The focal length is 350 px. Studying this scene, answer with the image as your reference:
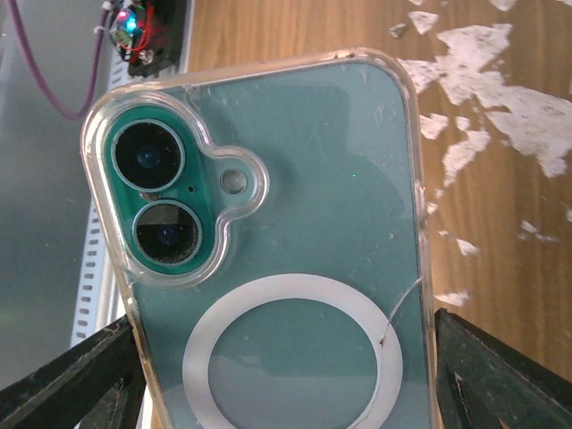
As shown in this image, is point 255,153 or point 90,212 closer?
point 255,153

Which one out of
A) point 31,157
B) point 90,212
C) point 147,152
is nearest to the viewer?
point 147,152

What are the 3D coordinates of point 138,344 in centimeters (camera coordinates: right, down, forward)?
(-3.6, 3.1, 8.5)

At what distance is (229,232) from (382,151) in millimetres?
38

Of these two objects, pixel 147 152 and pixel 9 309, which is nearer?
pixel 147 152

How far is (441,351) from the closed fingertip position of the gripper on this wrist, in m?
0.04

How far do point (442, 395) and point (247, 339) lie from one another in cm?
5.3

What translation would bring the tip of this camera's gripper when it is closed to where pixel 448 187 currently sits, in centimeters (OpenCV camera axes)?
(7.9, -4.7, 7.5)

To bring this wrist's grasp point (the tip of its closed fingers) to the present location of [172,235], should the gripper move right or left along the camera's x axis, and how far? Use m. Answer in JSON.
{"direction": "left", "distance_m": 0.026}

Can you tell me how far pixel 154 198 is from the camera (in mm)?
76

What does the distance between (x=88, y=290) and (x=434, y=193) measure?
32.2cm

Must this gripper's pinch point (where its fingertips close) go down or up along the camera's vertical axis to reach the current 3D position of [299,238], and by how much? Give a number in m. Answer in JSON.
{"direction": "up", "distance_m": 0.028}

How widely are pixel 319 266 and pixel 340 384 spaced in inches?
1.24

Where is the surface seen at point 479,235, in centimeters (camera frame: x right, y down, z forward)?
(8.8, 0.9, 16.0)

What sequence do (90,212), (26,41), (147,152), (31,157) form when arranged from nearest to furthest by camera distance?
(147,152), (90,212), (31,157), (26,41)

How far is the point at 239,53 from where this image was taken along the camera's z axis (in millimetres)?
274

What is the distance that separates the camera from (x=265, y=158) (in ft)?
0.25

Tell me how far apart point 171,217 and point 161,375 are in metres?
0.04

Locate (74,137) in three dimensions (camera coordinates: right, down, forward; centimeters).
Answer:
(-25.1, -9.3, 40.9)

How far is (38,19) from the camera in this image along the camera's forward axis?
0.56 meters

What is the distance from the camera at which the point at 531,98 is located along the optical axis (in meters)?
0.16

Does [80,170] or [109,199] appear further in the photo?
[80,170]

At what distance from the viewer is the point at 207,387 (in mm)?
86

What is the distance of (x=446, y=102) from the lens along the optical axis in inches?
7.03

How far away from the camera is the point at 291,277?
81 millimetres

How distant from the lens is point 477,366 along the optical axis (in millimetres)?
77

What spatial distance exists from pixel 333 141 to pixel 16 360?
1.593ft
